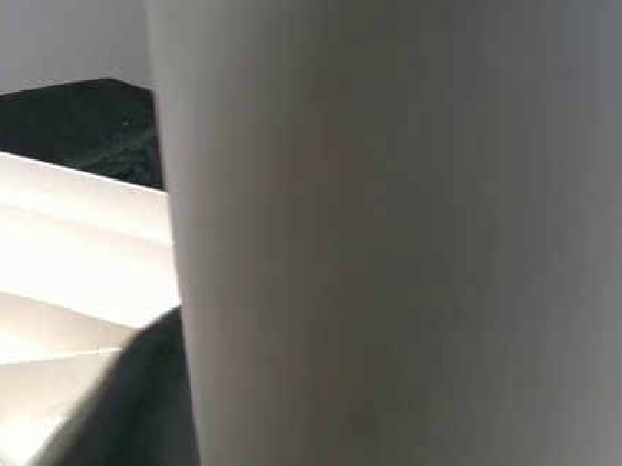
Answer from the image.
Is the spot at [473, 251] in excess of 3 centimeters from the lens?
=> Yes.
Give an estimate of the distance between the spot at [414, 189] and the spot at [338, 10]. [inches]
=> 0.6 inches.
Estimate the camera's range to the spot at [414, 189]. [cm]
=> 4.8 centimeters.
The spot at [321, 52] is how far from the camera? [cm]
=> 4.8 centimeters.
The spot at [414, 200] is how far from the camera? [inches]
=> 1.9 inches.
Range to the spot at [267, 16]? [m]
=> 0.049 meters.
